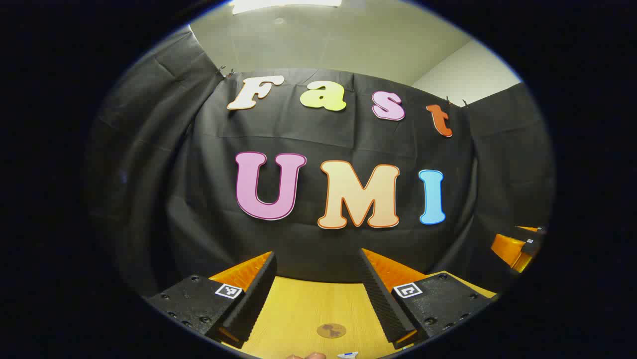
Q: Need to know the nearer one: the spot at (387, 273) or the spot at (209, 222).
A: The spot at (387, 273)
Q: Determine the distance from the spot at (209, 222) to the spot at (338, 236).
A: ~56.7 cm
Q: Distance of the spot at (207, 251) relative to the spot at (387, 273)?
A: ~77.2 cm
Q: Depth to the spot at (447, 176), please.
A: ~60.1 cm
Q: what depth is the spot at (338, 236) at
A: ~58.9 cm
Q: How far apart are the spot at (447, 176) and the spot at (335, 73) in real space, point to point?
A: ~93.2 cm
